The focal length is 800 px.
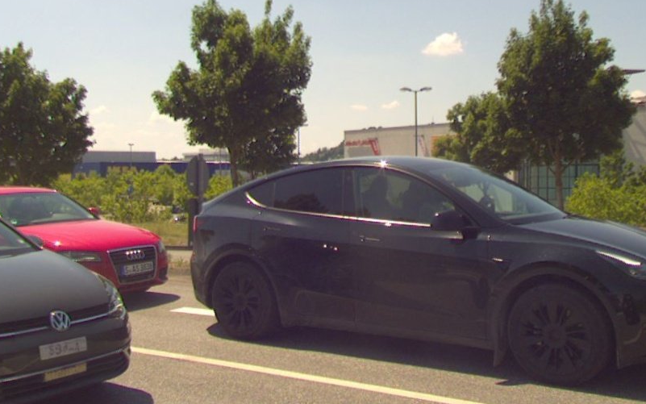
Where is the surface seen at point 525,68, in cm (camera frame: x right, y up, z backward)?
(733, 469, -2927)

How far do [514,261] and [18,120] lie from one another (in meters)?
34.6

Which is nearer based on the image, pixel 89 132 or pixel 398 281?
pixel 398 281

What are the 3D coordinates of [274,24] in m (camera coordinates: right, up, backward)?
(-1.80, 6.41, -29.64)

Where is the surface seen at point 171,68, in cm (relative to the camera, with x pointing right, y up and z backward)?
(-543, 465, -2855)

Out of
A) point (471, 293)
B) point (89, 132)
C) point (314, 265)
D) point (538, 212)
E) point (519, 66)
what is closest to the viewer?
point (471, 293)

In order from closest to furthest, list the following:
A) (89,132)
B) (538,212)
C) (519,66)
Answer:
(538,212)
(519,66)
(89,132)

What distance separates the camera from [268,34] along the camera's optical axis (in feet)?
93.7

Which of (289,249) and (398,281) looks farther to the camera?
(289,249)

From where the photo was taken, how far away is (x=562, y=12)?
29.2 metres

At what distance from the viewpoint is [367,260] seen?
6.46 m

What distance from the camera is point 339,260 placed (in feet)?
21.4

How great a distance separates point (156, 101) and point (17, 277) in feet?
80.0

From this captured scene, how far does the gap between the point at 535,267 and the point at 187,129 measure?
1019 inches

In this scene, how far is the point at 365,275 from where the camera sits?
21.7ft

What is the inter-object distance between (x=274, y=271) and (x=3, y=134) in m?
33.8

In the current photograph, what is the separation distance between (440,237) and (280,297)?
172 cm

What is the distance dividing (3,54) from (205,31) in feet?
43.3

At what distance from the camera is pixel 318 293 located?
6678mm

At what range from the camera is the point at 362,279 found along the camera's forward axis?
647cm

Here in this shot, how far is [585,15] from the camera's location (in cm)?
2935

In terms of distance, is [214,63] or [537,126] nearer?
[214,63]

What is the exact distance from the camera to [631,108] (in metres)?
29.2
